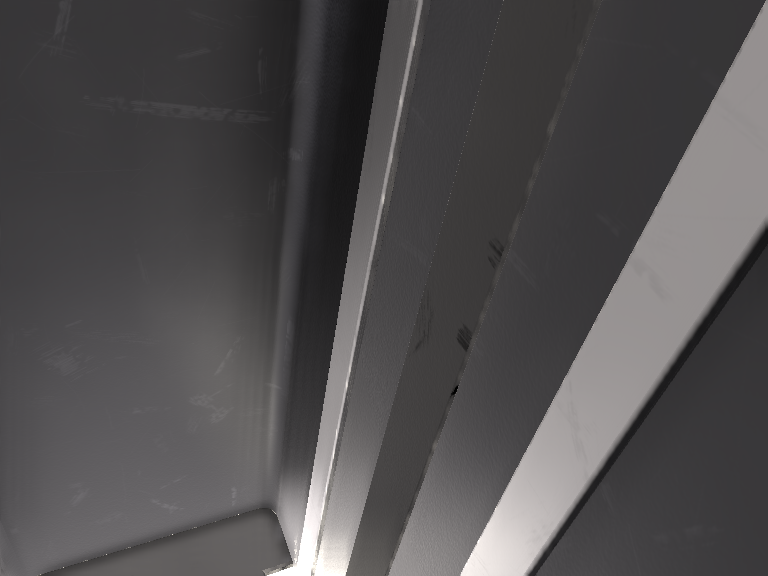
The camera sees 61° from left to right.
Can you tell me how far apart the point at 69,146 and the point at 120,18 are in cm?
3.0

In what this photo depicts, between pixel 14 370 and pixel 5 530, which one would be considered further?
pixel 5 530

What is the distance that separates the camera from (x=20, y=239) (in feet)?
0.491

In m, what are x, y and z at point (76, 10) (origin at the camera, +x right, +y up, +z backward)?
(-0.058, 0.053, -0.123)

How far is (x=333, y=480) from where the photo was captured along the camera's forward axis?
0.192 metres

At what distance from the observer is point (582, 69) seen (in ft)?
0.245

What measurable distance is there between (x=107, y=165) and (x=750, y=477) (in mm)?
136

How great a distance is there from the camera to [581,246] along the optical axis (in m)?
0.080

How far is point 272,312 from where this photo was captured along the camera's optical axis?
200mm

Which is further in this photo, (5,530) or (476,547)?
(5,530)

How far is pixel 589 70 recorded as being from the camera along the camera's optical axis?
74 mm

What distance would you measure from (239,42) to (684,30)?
10.2 cm

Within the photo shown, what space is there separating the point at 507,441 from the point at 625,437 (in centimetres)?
2.8

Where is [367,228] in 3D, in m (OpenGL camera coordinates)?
(-0.003, 0.012, -0.133)

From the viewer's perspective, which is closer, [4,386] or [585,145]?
[585,145]

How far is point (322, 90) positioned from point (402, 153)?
4.1cm

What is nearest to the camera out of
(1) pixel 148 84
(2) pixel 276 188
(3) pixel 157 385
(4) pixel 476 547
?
(4) pixel 476 547

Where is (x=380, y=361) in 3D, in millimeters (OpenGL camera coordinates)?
(-1, -16, -144)

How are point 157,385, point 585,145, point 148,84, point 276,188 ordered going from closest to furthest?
1. point 585,145
2. point 148,84
3. point 276,188
4. point 157,385

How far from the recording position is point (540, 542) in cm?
9.5

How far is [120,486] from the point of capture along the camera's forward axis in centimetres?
22.7

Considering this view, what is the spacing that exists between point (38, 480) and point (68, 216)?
104mm

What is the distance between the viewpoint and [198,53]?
13.8 centimetres
